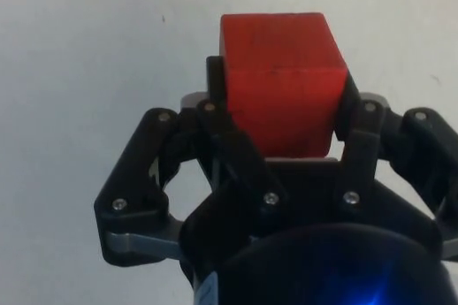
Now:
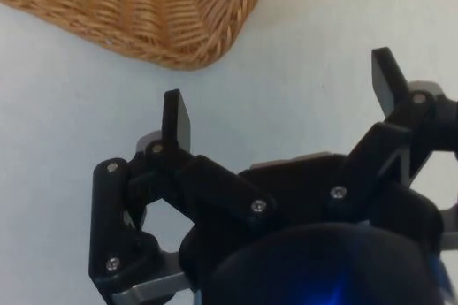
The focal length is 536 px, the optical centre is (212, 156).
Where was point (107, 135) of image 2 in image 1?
[95, 10]
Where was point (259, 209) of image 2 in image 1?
moved
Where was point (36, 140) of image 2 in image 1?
[18, 2]
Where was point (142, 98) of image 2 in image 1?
out of view
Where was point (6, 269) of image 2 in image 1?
out of view
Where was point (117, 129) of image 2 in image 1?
[106, 5]
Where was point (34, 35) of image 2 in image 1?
out of view
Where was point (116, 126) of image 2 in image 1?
[106, 2]
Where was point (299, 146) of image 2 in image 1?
hidden
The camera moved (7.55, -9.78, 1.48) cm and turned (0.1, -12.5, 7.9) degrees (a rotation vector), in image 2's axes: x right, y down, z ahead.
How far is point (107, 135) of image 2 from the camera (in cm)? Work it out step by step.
In image 1: (95, 10)
Lens distortion: small
Without the rotation = (95, 10) rotated by (-0.1, 12.5, -7.9) degrees = (195, 24)
Disparity in y = 24 - 135 = -111 px
Pixels from centre = 24 - 156 = -132 px
Depth = (focal length * move down - pixels from centre * move ahead) / disparity = (536 * (-9.78) - (-132) * 1.48) / (-111) = (-5242.08 - (-195.36)) / (-111) = -5046.72 / (-111) = 45.5 cm
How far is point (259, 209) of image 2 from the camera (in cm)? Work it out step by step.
In image 1: it moved, so can't triangulate
Depth by eye ~ 13.5 cm
